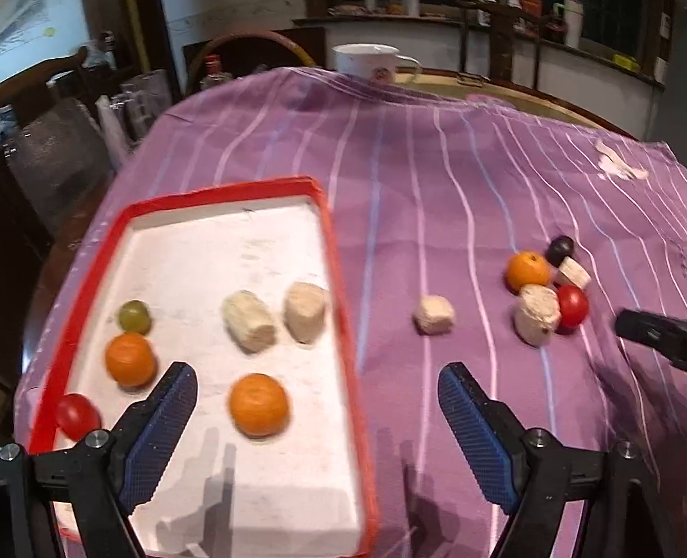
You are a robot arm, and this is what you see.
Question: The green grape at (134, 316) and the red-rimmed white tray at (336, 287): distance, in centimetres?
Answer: Somewhere around 14.5 cm.

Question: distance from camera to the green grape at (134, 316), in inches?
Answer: Depth: 8.4 in.

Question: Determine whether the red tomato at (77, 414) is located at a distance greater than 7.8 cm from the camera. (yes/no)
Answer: Yes

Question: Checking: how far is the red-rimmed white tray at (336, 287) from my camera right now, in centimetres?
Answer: About 21.8 cm.

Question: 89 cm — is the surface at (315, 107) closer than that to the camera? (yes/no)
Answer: Yes

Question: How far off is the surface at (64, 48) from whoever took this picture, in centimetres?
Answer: Approximately 79.2 cm.

